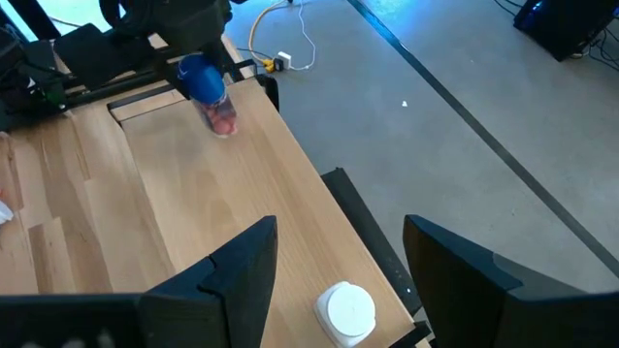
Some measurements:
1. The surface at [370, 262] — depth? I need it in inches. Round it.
14 inches
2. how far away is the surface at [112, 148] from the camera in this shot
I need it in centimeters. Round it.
57 centimeters
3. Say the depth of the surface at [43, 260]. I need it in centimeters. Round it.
47 centimeters
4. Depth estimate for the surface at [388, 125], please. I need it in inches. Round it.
68 inches
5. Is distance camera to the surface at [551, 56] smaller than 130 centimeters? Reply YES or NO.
NO
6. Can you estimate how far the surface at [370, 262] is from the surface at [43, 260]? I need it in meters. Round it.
0.48 meters
